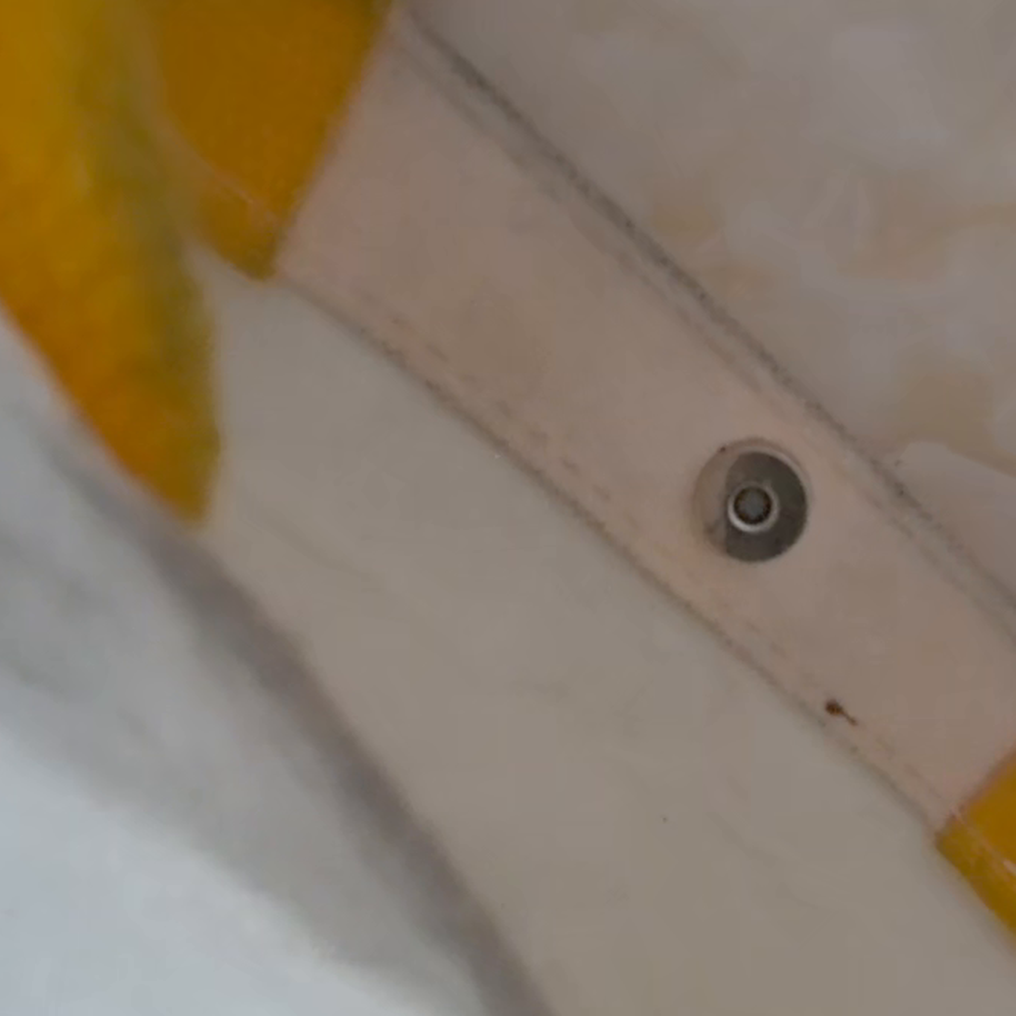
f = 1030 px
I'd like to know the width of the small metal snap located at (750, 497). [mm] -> 16 mm.
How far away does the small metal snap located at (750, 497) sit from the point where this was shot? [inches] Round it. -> 5 in.
